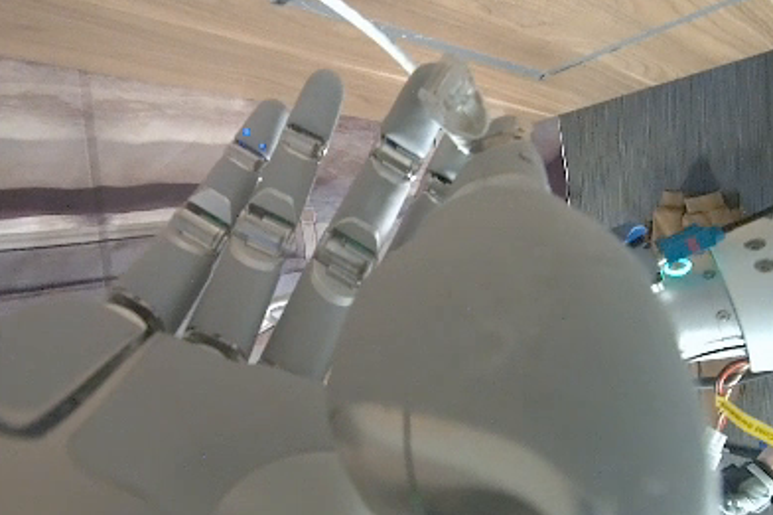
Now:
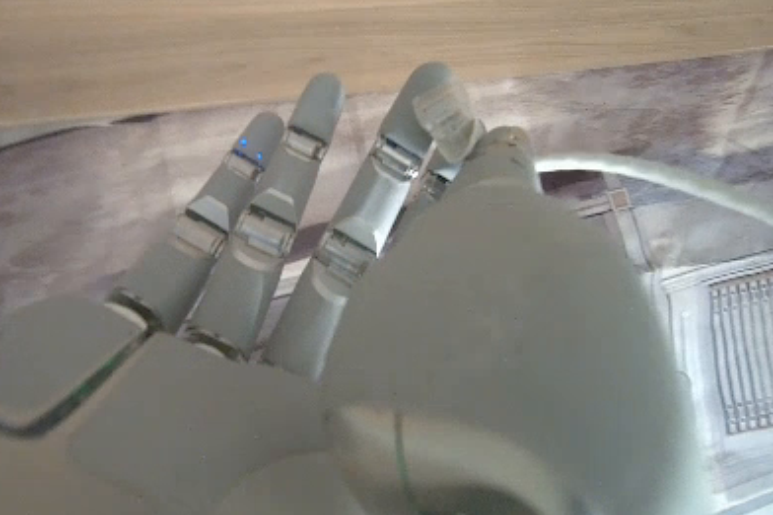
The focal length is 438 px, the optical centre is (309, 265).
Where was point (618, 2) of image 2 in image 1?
[302, 64]
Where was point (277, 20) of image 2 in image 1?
out of view
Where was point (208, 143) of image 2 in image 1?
out of view
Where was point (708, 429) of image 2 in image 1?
hidden
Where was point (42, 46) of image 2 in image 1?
out of view
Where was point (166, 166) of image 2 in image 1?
out of view
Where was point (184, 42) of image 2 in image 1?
out of view
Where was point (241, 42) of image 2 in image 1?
out of view
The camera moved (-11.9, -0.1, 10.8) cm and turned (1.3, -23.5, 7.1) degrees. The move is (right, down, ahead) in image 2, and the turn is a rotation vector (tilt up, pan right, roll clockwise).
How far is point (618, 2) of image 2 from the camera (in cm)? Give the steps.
Same point in image 1: (302, 64)
Lens distortion: small, but non-square pixels can throw off triangulation
Estimated depth ≈ 45.0 cm
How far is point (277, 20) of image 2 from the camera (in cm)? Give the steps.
Same point in image 1: out of view, so can't triangulate
Estimated depth ≈ 38.6 cm
